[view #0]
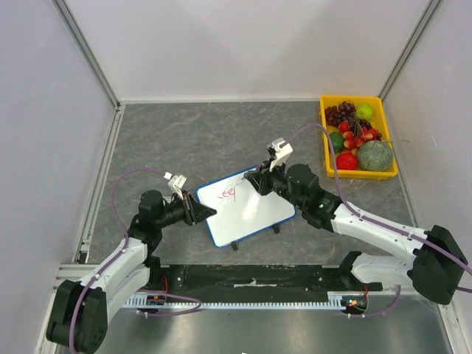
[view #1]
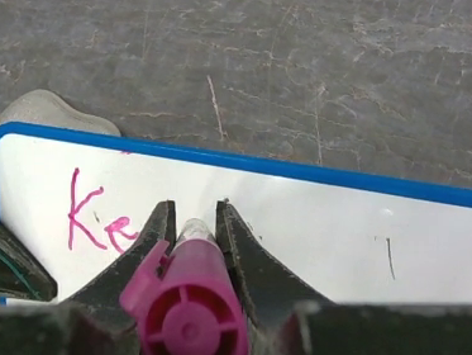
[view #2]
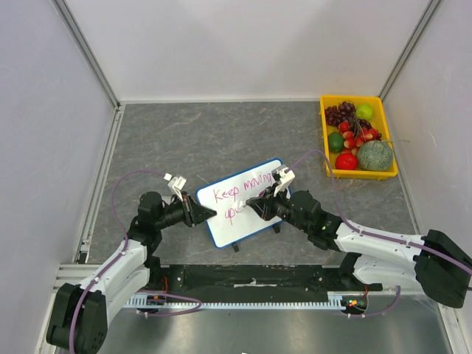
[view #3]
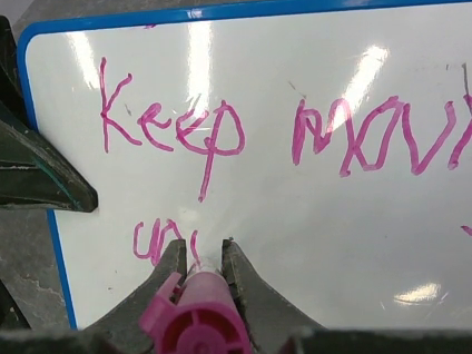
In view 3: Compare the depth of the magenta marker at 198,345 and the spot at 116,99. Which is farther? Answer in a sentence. The spot at 116,99 is further.
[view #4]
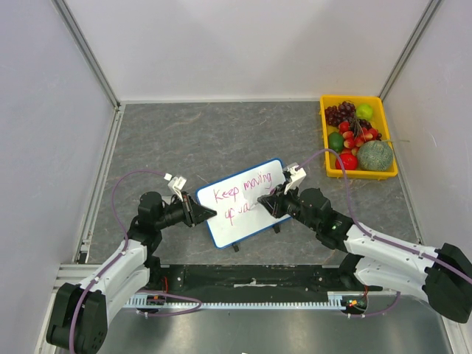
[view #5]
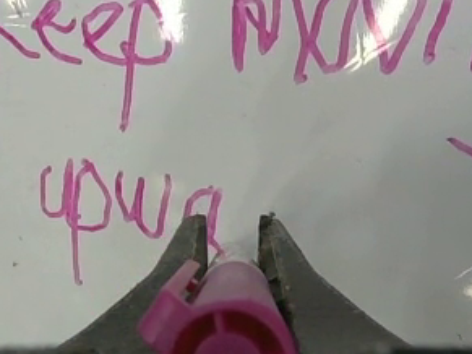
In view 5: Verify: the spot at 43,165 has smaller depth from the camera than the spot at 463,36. Nope.
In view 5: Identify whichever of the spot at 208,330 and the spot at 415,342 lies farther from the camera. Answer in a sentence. It would be the spot at 415,342.
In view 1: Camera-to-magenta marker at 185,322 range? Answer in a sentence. Its depth is about 7.3 cm.
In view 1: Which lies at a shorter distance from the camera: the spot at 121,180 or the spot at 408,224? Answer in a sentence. The spot at 408,224 is the nearer one.
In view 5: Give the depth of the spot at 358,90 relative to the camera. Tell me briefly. Depth: 18.0 cm.
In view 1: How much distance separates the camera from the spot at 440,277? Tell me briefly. Somewhere near 20.0 cm.
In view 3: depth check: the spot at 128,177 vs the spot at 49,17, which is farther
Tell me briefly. Farther: the spot at 49,17
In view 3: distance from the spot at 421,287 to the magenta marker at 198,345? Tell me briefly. Around 12.8 cm, point to point.
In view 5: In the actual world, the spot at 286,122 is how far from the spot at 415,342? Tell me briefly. Roughly 8.1 cm in a straight line.
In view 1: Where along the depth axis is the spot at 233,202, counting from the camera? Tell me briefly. About 22.1 cm.
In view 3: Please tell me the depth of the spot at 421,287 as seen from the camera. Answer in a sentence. I'd say 17.0 cm.
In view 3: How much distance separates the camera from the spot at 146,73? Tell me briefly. Around 20.0 cm.
